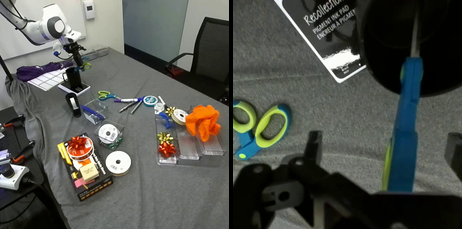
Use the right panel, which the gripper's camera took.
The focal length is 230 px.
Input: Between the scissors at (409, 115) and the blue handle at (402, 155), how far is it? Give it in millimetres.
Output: 27
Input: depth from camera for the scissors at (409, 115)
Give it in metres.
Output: 0.147
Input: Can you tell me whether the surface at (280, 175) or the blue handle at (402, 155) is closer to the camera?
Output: surface at (280, 175)
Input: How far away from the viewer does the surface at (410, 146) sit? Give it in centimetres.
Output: 13.8
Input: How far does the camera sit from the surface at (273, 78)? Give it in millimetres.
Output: 293
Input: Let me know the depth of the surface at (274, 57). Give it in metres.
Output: 0.279
